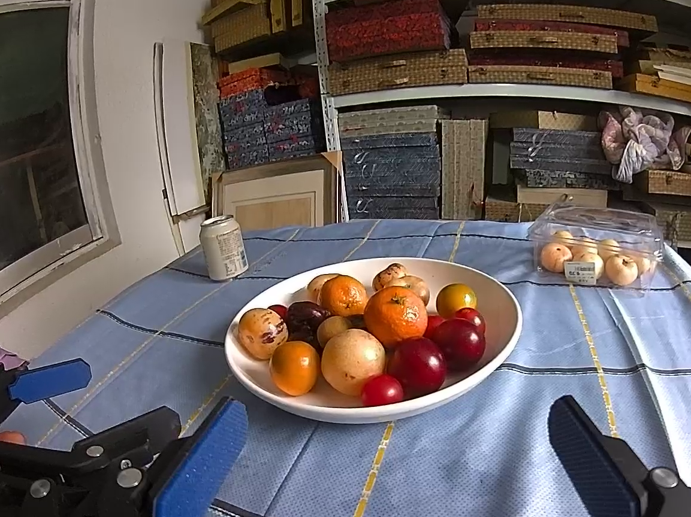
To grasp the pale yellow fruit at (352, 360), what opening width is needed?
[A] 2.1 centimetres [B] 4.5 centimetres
[B] 4.5 centimetres
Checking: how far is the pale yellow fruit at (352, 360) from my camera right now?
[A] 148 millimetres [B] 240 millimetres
[B] 240 millimetres
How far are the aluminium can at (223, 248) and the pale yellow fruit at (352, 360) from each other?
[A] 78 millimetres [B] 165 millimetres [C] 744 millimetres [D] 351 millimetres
[D] 351 millimetres
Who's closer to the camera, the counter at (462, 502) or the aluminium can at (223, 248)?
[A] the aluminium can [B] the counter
[B] the counter
